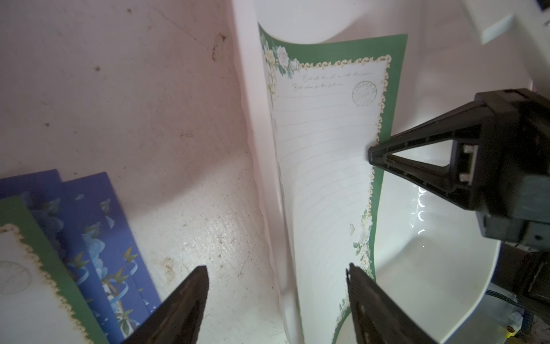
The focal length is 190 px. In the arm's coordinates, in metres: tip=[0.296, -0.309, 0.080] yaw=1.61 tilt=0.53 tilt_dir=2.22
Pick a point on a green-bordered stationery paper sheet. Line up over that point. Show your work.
Green-bordered stationery paper sheet: pixel (333, 84)
Going straight down, the gripper lands at: (240, 223)
Error right in the picture: about 0.076 m
Error up in the picture: about 0.102 m
Picture right, in the arm's axes = (cos(yaw), sin(yaw)) = (cos(1.61), sin(1.61)) = (-0.039, 0.999)
Picture up, in the arm's axes = (-sin(yaw), cos(yaw)) = (-0.999, -0.039)
Move = error right * picture right + error up * picture up = 0.076 * (-0.039, 0.999) + 0.102 * (-0.999, -0.039) = (-0.105, 0.072) m
New position = tip + move = (0.296, -0.309) + (-0.105, 0.072) = (0.191, -0.237) m
Length of the move = sqrt((-0.105)^2 + 0.072^2) = 0.127 m
Already lined up (within 0.02 m)? 0.127 >= 0.02, so no
